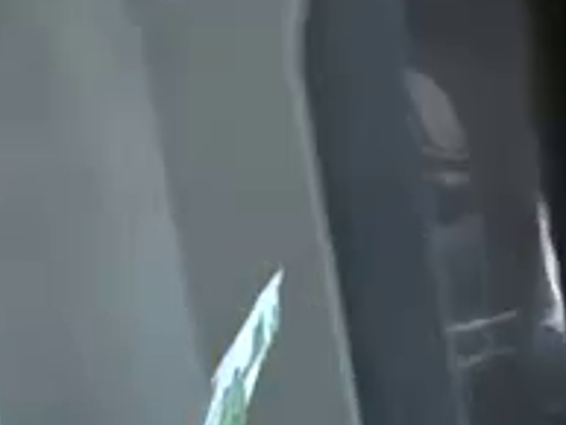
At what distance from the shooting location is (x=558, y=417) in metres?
0.285

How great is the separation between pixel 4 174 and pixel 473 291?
13.6 centimetres

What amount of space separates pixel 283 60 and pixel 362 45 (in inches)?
0.74

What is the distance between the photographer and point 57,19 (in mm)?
218

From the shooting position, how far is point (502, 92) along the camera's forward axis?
29.4cm

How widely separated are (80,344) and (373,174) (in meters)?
0.079

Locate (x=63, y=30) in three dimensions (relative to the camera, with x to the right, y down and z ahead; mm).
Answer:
(-51, -42, 219)

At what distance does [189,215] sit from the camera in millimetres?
227

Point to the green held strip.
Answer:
(247,356)

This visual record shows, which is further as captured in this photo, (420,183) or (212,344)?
(212,344)

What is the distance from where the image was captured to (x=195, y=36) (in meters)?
0.215

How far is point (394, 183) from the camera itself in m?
0.182

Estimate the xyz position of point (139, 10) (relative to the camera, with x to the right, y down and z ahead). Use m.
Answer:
(-0.034, -0.047, 0.226)

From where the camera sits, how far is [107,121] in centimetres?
22.5

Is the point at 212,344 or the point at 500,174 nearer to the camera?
the point at 212,344

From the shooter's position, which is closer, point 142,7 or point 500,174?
point 142,7

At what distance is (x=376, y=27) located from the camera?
179 millimetres

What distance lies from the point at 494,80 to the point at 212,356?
121 mm
